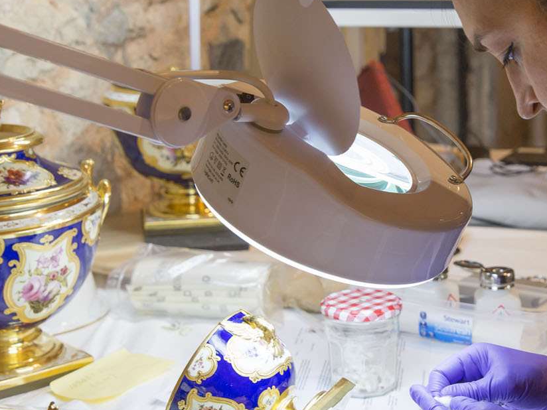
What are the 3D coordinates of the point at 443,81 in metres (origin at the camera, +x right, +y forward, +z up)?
(0.67, 3.93, 0.49)

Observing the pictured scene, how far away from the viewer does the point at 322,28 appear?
69 cm

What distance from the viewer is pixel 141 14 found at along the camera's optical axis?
2033 millimetres

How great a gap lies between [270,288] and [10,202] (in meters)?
0.44

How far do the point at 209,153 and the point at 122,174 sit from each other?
4.42ft

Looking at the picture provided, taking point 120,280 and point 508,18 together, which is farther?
point 120,280

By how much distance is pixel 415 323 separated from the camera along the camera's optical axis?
4.63 ft

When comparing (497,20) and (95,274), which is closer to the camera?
(497,20)

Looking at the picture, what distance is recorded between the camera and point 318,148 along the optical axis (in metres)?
0.71

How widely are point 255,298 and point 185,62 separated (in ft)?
2.94

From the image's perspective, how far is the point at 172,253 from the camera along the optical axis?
1.58 metres

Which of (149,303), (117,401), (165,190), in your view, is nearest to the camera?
(117,401)

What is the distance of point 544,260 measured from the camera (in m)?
1.75

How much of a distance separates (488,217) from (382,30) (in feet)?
4.67

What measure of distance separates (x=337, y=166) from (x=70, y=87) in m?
1.22

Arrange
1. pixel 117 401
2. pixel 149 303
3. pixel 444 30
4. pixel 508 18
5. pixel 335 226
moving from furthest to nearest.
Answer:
pixel 444 30 > pixel 149 303 > pixel 117 401 > pixel 508 18 > pixel 335 226

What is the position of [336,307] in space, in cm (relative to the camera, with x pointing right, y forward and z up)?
(8, 126, -13)

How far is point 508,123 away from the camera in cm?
442

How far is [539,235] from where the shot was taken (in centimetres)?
191

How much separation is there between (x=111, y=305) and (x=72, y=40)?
576 millimetres

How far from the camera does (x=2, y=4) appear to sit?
1667 millimetres

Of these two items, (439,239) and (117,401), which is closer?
(439,239)

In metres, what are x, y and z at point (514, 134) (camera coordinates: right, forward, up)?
(1.10, 4.54, 0.32)
